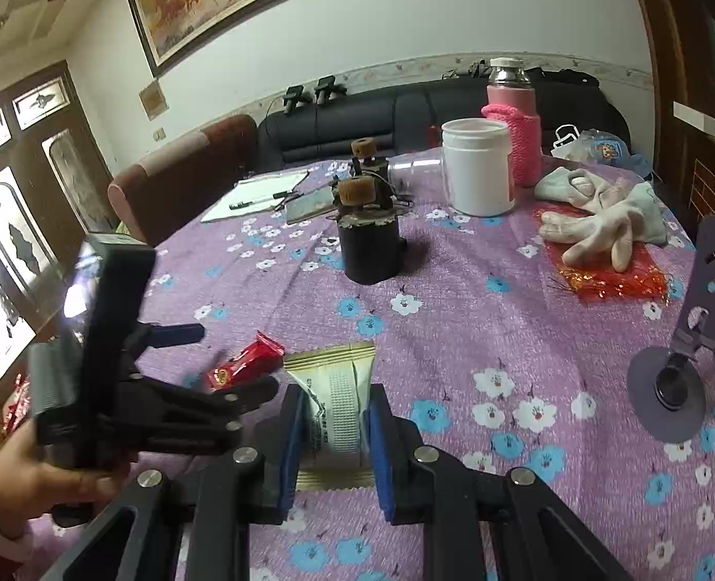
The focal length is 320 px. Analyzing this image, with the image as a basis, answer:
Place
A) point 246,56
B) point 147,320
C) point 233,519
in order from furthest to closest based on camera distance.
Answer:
point 246,56 → point 147,320 → point 233,519

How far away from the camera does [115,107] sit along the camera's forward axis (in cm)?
195.9

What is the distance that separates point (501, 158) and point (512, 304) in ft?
0.604

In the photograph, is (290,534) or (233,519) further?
(290,534)

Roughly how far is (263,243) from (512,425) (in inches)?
15.14

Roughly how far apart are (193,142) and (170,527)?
1771 mm

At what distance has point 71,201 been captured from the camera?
82.98 inches

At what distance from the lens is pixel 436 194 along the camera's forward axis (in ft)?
1.374

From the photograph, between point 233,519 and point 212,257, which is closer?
point 233,519

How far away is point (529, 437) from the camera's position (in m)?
0.155

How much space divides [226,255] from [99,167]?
11.038 ft

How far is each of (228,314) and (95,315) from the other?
0.721 ft

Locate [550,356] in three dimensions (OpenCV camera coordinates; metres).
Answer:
(0.127, 0.040, 0.178)

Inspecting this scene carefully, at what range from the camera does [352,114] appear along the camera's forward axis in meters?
1.317

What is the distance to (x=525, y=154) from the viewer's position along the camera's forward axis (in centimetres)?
35.8

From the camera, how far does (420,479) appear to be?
0.225 ft

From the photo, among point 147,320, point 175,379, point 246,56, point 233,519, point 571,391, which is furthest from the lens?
point 246,56

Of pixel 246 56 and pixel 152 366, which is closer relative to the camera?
pixel 152 366

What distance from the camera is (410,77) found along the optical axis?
51.59 inches

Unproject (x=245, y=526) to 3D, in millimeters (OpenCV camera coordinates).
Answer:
(-25, 55, 56)

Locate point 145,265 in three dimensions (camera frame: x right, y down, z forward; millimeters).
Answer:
(-93, -12, 118)

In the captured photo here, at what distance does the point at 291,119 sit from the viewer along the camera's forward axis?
145.5 centimetres

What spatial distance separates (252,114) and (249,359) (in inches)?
78.09
